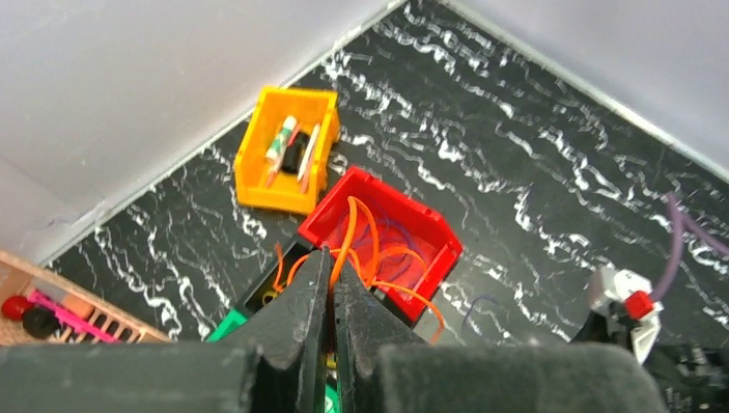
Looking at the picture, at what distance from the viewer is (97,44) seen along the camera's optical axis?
0.532 meters

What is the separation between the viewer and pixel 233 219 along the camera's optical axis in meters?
0.674

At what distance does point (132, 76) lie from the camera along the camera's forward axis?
59.2 centimetres

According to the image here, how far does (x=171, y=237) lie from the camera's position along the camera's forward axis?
667 millimetres

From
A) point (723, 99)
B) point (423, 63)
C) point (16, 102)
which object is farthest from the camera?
point (423, 63)

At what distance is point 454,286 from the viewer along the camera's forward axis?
2.006 ft

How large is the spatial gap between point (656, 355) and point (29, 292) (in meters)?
0.766

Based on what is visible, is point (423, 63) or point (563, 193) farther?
point (423, 63)

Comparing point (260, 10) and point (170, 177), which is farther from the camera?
point (170, 177)

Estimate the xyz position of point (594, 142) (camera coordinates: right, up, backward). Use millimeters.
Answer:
(347, 96, -695)

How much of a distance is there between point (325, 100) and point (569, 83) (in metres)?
0.403

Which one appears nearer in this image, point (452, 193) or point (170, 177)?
point (452, 193)

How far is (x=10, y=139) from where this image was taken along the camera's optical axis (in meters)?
0.532

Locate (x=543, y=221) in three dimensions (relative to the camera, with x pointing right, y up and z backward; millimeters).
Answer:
(251, -21, -644)

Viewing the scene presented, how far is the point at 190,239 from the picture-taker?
0.664 m

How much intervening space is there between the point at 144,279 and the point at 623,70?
0.795 meters

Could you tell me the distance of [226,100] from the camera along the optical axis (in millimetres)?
736

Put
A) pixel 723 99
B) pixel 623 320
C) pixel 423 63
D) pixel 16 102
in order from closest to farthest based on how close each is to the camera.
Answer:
pixel 623 320 < pixel 16 102 < pixel 723 99 < pixel 423 63

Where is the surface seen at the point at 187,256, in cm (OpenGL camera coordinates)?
(-26.4, -7.5, -65.2)

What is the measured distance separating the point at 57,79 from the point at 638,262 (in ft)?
2.562

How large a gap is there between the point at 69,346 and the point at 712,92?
0.798 m

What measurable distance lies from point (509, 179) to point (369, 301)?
621mm

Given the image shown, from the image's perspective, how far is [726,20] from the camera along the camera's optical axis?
0.565 meters
